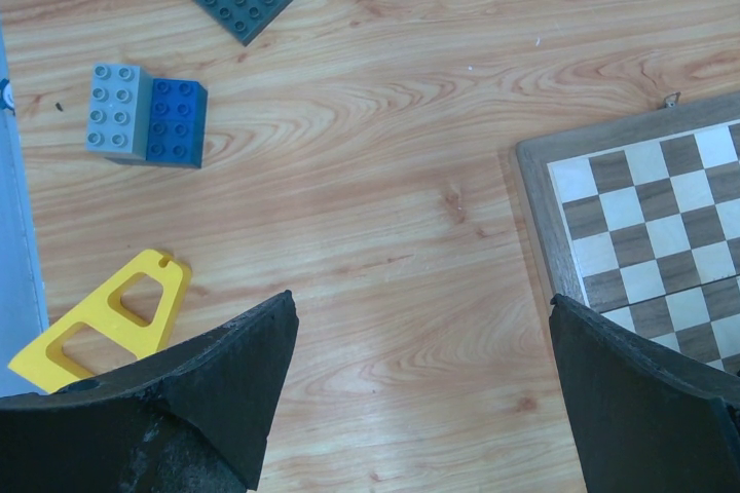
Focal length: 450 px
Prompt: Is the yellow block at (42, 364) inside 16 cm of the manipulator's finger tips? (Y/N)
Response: N

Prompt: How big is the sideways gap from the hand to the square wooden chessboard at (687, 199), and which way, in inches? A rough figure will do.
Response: right by 8 in

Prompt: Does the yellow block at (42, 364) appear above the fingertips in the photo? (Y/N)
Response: N

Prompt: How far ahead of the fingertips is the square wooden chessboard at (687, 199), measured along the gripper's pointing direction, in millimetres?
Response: 172 mm

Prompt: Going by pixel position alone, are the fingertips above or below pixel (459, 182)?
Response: below

